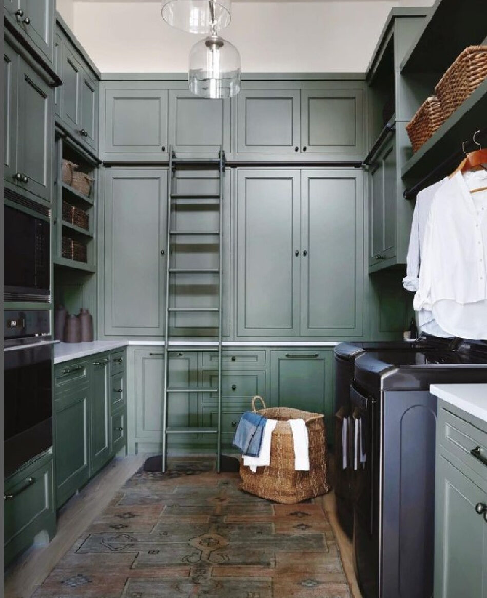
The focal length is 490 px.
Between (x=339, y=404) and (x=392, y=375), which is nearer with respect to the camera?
(x=392, y=375)

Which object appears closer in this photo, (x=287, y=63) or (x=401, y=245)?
(x=401, y=245)

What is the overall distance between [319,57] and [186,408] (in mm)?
2934

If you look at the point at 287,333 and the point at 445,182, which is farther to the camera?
the point at 287,333

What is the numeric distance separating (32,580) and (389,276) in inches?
112

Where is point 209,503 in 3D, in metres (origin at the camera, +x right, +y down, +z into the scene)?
(-0.19, 1.14, 2.72)

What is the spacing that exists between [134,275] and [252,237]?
3.04 feet

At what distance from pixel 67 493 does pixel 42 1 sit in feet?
7.88

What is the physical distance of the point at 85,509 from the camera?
8.71 feet

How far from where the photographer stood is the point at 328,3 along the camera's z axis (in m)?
3.90

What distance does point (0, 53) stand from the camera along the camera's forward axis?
37 cm

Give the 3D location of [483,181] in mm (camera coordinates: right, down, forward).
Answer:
(954, -467, 1937)

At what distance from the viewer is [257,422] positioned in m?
2.78

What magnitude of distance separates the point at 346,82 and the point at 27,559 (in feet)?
11.6

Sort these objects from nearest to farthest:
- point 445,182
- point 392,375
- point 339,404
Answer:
point 392,375 → point 445,182 → point 339,404

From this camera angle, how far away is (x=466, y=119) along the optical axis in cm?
194

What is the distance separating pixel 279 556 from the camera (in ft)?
7.07

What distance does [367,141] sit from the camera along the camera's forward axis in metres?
3.58

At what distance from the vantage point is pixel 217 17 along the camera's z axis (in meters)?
2.09

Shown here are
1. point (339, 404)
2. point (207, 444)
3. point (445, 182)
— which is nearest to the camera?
point (445, 182)

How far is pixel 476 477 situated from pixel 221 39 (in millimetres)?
1929

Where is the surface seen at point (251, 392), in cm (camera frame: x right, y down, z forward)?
(6, 68, 354)

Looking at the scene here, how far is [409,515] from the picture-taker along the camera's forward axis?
5.38 ft
